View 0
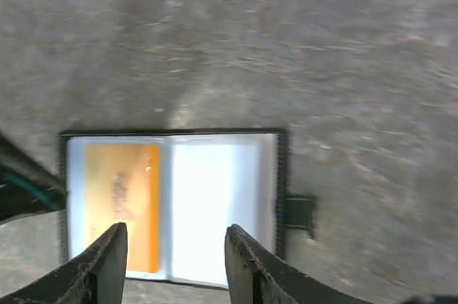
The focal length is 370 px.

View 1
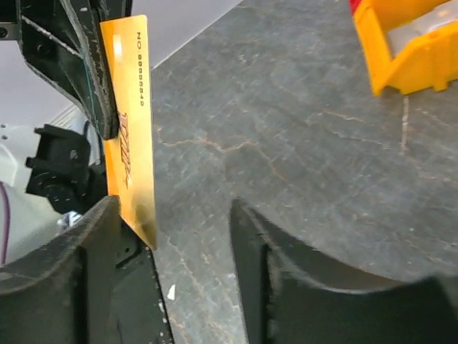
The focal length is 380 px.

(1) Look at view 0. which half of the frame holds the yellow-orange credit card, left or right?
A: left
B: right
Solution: A
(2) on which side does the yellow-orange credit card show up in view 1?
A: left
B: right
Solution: A
